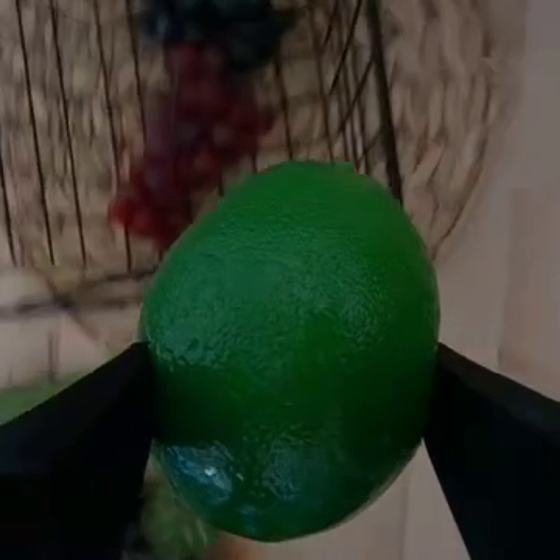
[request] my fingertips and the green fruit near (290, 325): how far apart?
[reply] 2.8 cm.
